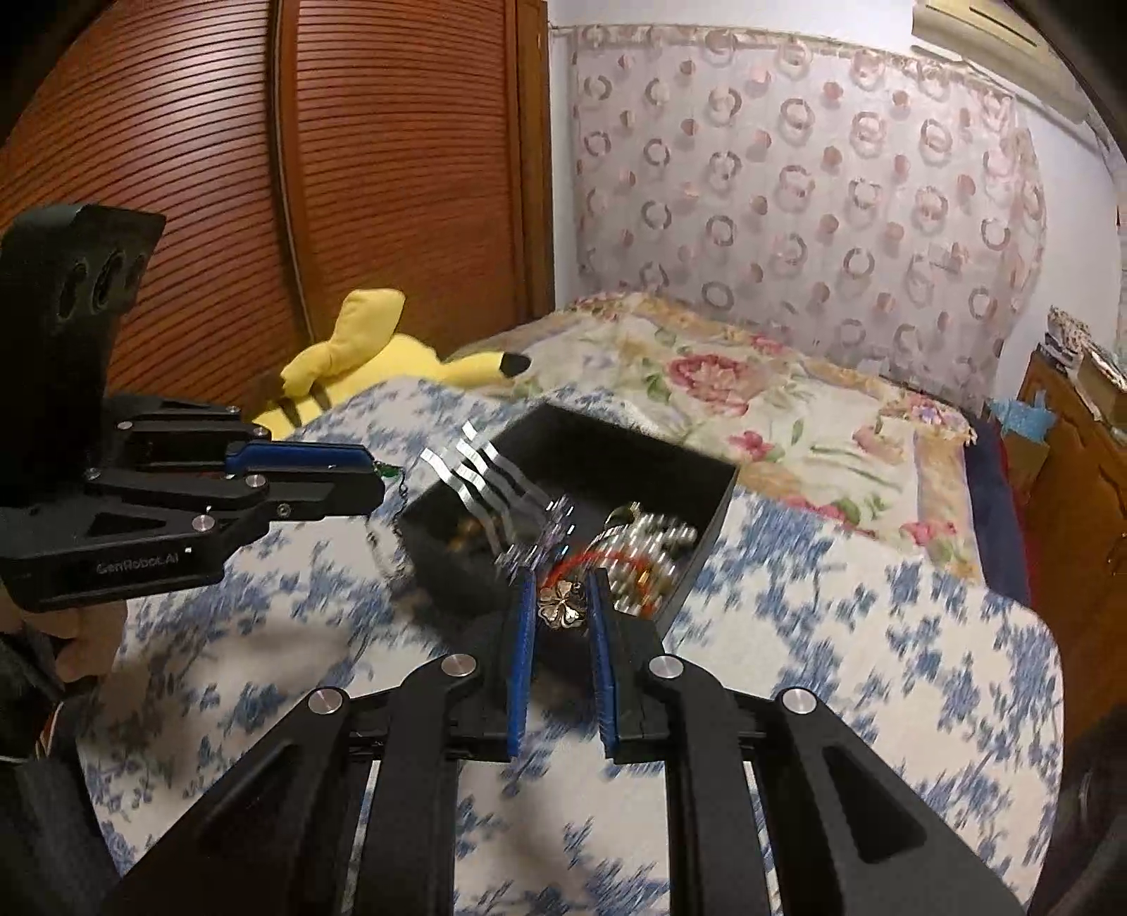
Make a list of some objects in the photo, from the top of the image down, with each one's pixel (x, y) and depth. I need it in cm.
yellow plush toy: [364, 350], 63.2 cm
floral bedspread: [877, 458], 76.5 cm
black storage box: [603, 466], 26.9 cm
silver hair comb: [522, 526], 22.8 cm

